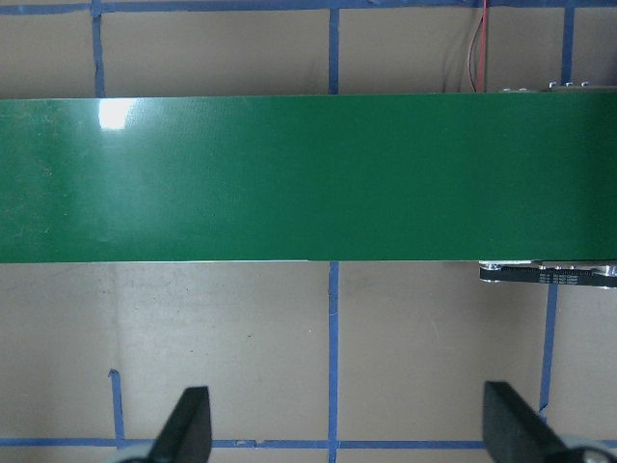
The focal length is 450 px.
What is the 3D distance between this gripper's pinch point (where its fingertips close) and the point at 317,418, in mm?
382

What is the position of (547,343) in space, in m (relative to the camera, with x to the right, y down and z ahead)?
(0.261, 0.124, 0.493)

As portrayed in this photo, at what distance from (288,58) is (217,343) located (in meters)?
0.31

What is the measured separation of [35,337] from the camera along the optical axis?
1.642ft

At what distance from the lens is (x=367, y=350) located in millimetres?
497

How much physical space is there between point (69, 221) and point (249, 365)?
9.36 inches

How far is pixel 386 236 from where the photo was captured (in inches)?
15.95

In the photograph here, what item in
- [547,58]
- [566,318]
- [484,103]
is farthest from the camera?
[566,318]

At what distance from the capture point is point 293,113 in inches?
15.37

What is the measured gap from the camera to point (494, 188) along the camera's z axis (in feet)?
1.31

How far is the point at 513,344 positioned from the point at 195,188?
377mm

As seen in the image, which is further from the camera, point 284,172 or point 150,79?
point 150,79

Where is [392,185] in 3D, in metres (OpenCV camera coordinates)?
(0.073, -0.041, 0.399)

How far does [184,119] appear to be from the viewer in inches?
15.54

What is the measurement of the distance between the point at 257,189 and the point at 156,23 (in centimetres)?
20.8

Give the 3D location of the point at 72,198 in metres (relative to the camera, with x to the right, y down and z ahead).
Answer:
(-0.216, -0.030, 0.407)

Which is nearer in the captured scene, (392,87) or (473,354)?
(392,87)

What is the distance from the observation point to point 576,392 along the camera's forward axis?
0.50 meters

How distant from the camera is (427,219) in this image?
403 millimetres

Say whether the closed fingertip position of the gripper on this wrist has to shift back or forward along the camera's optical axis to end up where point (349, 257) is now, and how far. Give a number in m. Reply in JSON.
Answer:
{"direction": "forward", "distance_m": 0.248}

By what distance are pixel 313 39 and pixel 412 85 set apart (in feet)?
0.36

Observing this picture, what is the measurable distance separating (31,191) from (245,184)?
0.641 ft

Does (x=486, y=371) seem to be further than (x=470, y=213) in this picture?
Yes

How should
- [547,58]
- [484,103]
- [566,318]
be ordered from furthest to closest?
[566,318], [547,58], [484,103]

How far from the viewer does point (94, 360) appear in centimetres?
50.3

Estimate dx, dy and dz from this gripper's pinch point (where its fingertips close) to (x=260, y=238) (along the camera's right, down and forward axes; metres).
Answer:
(-0.057, -0.051, 0.248)

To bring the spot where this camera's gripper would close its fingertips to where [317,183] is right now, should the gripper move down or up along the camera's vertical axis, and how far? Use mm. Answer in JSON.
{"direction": "up", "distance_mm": 100}
